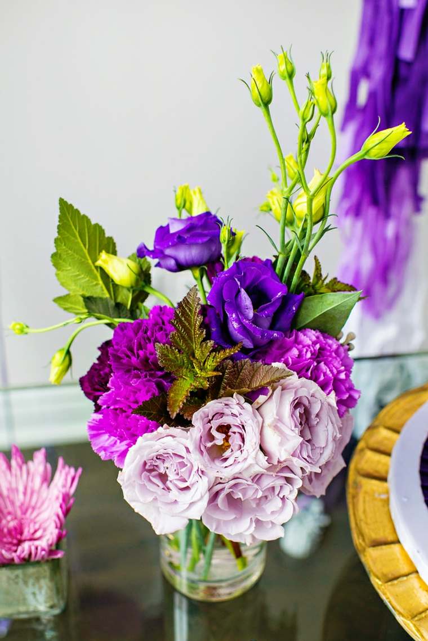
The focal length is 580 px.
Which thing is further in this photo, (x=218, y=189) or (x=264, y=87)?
(x=218, y=189)

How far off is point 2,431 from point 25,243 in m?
0.26

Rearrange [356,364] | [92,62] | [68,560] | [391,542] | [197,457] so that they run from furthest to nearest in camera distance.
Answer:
[356,364] → [92,62] → [68,560] → [391,542] → [197,457]

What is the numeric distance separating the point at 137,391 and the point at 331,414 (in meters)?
0.13

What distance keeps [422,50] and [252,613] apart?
728 millimetres

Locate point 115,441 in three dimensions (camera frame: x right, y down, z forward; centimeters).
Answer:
(-7, 9, 42)

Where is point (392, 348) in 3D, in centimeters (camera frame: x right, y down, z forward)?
(32, 5, 104)

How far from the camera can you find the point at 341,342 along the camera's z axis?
48cm

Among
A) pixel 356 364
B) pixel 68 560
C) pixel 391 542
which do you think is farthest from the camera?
pixel 356 364

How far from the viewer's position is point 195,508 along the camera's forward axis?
38cm

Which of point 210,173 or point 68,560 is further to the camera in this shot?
point 210,173

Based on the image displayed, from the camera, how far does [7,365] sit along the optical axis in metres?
0.88

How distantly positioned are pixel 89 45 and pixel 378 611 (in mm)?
696

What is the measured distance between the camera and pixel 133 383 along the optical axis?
1.30 feet

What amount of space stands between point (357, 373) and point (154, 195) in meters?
0.39

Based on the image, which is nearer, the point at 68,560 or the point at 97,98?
the point at 68,560

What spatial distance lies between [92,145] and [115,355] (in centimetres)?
44

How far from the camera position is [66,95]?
0.73 meters

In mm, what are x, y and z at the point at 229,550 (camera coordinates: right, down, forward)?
(14, 210, 532)

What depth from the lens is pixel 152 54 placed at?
73cm

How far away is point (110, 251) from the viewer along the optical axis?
51cm

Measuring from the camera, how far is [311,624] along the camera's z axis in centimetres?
53

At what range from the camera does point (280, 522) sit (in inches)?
15.6
